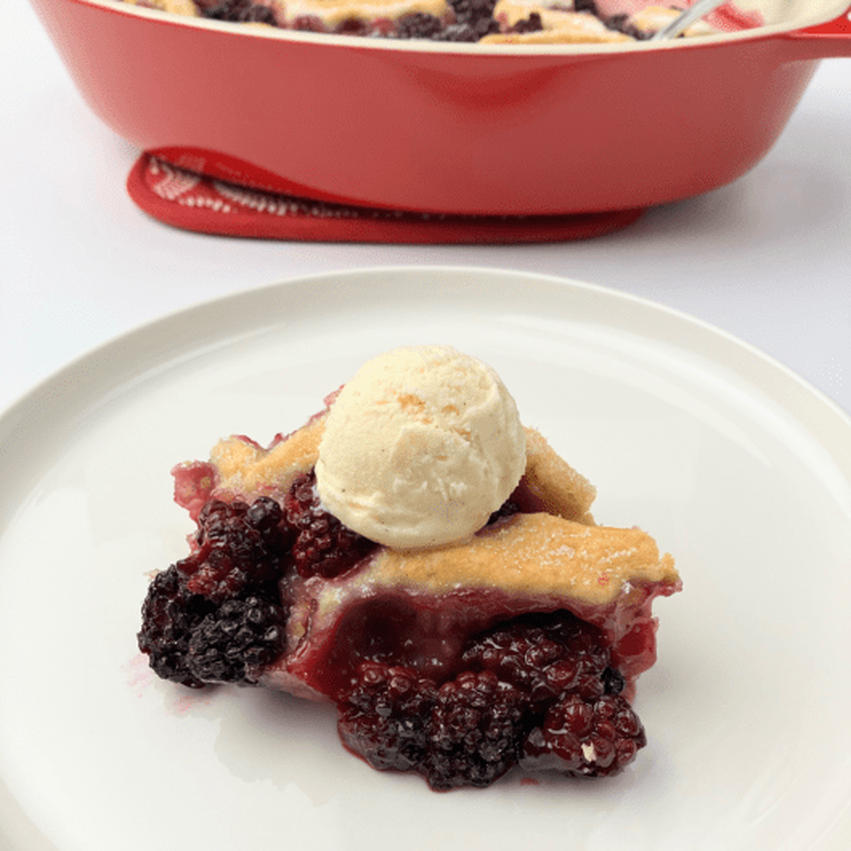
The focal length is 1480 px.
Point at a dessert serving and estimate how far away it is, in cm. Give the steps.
Position in the image: (418, 582)
Endpoints: (177, 495), (654, 659)
Apparent span = √((654 - 177)² + (659 - 495)²) = 504 px
True span ≈ 11.3 cm
Depth = focal length · true span / apparent span = 1480 · 11.3 / 504 = 33.2 cm
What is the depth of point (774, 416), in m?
0.40
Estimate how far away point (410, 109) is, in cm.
47.6
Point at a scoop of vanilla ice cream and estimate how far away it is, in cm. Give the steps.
Position in the image: (421, 448)
Endpoints: (331, 513), (504, 386)
Apparent span = √((504 - 331)² + (513 - 386)²) = 215 px
True span ≈ 4.8 cm
Depth = focal length · true span / apparent span = 1480 · 4.8 / 215 = 33.0 cm
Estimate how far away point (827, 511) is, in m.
0.37
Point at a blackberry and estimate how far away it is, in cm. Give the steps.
Position in the image: (546, 659)
Endpoints: (468, 646), (618, 671)
Apparent span = √((618 - 468)² + (671 - 646)²) = 152 px
True span ≈ 3.4 cm
Depth = focal length · true span / apparent span = 1480 · 3.4 / 152 = 33.1 cm
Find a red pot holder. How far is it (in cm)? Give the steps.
Position in the image: (334, 222)
Endpoints: (132, 198), (638, 217)
Apparent span = √((638 - 132)² + (217 - 198)²) = 506 px
True span ≈ 18.6 cm
Depth = focal length · true span / apparent span = 1480 · 18.6 / 506 = 54.4 cm
